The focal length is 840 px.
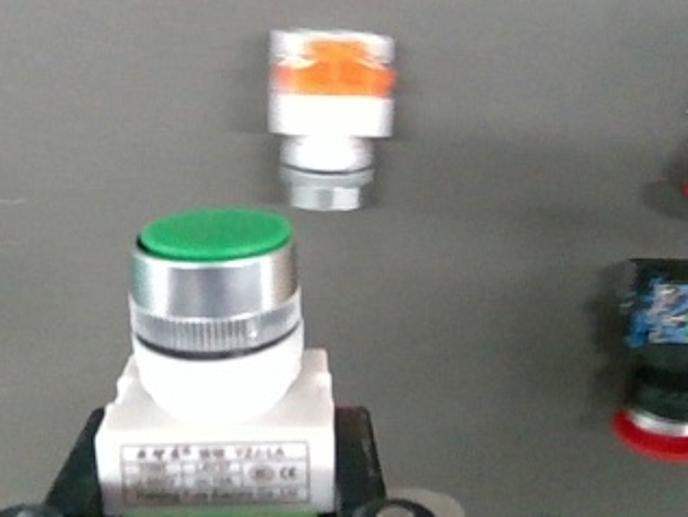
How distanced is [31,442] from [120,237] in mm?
103

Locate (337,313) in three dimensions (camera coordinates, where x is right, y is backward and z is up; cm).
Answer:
(-0.3, -35.2, -2.2)

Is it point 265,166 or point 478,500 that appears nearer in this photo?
point 265,166

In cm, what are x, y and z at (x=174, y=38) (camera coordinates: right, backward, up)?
(-6.3, -30.4, 8.2)

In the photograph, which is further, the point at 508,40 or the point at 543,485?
the point at 543,485

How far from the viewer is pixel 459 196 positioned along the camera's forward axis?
33.8cm

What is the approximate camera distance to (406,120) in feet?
1.063

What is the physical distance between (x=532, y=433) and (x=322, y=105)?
18.1 centimetres

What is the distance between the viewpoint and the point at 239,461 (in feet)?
0.441

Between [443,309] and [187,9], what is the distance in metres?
0.159

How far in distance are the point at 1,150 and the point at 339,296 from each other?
0.146 meters

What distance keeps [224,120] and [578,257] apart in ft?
0.506

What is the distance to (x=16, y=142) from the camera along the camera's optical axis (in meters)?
0.313

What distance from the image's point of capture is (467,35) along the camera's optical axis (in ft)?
1.029

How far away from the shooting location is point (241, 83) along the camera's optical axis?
31.3 centimetres

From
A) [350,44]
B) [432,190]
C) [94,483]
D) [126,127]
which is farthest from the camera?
[432,190]

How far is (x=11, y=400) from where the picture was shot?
0.354 metres

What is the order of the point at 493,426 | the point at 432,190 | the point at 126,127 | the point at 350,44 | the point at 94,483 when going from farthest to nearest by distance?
the point at 493,426, the point at 432,190, the point at 126,127, the point at 350,44, the point at 94,483

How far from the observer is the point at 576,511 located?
0.400 metres

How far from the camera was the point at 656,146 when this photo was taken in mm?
337

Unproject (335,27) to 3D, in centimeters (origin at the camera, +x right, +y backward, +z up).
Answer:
(-0.3, -30.8, 8.6)

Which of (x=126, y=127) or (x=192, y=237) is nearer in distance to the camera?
(x=192, y=237)

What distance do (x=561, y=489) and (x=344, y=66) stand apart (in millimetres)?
222
